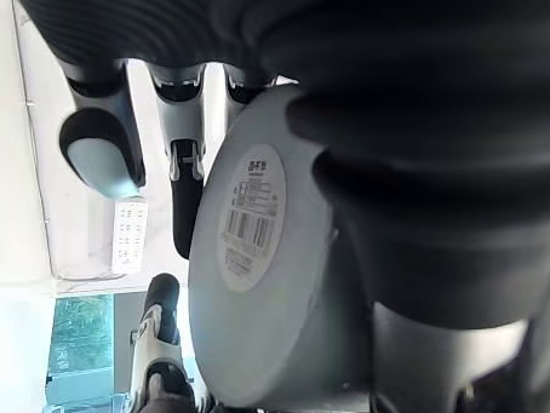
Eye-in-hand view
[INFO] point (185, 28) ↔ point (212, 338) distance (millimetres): 79
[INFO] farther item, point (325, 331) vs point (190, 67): point (190, 67)
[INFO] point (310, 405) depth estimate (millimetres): 85
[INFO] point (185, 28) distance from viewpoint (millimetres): 73
